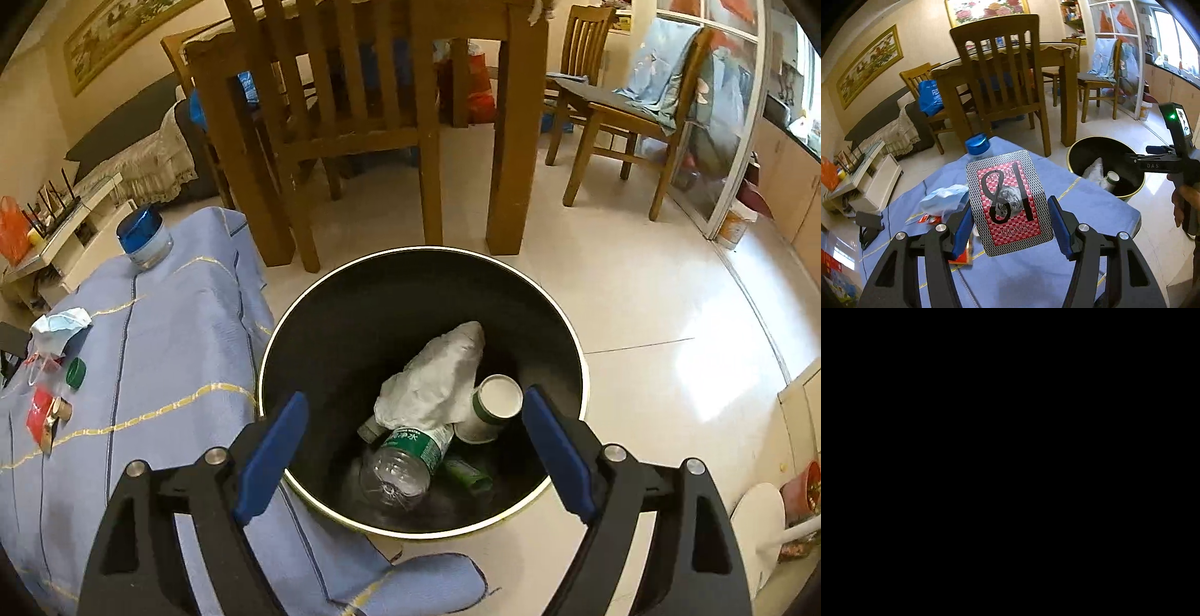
> i need the depth for the cloth at x=1093, y=206
22.6 cm or so.
> Between the playing card at x=1008, y=204 and the spot at x=910, y=75, what's closest to the camera?
That would be the playing card at x=1008, y=204.
> How far off is the bin at x=1072, y=151 from whoever took this picture?
40.6 cm from the camera.
> the camera and the spot at x=1051, y=55 more than 50 cm apart? Yes or no?
yes
> closest to cam between the spot at x=960, y=215 and the spot at x=913, y=72?
Looks like the spot at x=960, y=215.
> What depth does the camera see the spot at x=916, y=168 at?
Somewhere near 127.5 cm.
> Compute the norm of the vector from the bin at x=1072, y=151 to the playing card at x=1008, y=204.
Around 36.2 cm, point to point.
